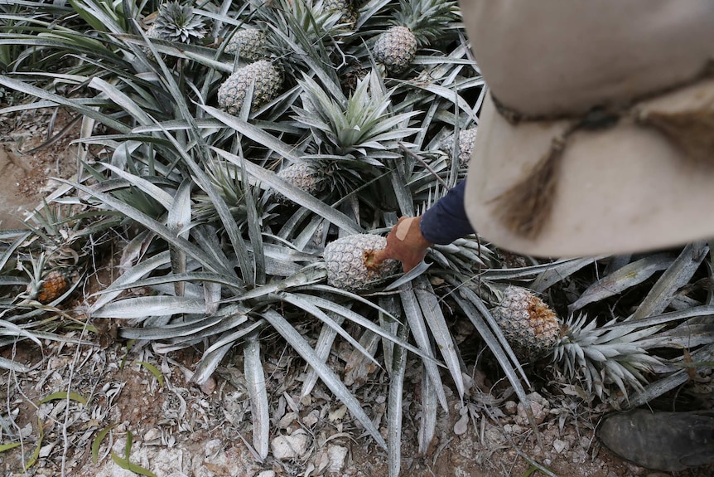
lens-to-pineapple at pixel column 574, row 343 distance ... 85.4 cm
depth of the silvery green leaf at pixel column 154, row 226 ... 84.2 cm
the spot at pixel column 678, row 175-the spot at pixel column 8, row 155 closer to camera ... the spot at pixel column 678, row 175
the spot at pixel column 42, row 278/the spot at pixel column 544, row 41 farther from lens ... the spot at pixel column 42, row 278
